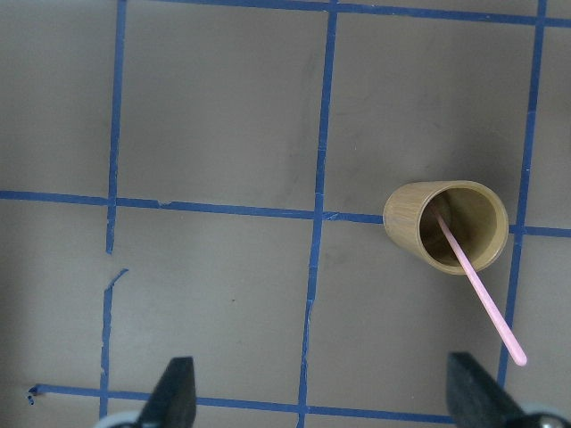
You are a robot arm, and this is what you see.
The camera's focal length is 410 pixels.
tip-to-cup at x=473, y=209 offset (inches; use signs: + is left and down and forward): (-6.7, -1.3, 10.1)
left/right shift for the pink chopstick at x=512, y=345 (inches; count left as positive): -5.8
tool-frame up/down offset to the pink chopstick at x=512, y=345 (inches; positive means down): 2.0
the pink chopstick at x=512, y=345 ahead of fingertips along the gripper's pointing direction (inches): 5.0
